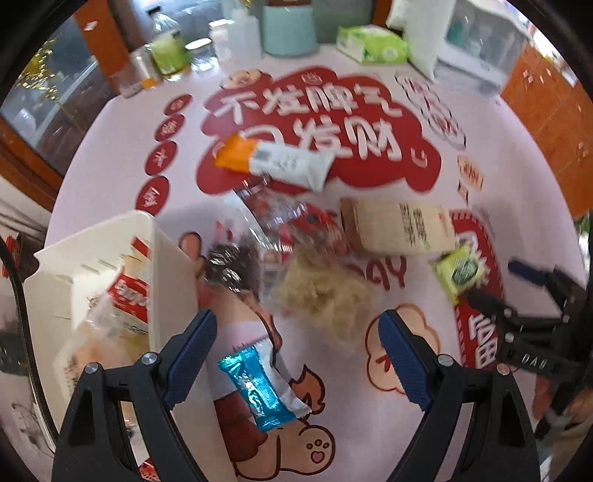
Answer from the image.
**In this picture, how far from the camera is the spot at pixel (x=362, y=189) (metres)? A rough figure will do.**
0.24 m

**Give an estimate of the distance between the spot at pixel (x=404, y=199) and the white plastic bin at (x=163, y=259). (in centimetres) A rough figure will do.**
24 cm

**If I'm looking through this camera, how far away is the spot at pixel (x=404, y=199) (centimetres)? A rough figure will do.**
23 cm

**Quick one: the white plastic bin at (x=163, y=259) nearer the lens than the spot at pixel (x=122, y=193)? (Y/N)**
Y

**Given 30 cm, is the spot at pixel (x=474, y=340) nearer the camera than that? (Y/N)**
Y

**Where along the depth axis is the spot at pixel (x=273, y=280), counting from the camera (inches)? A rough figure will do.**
8 in

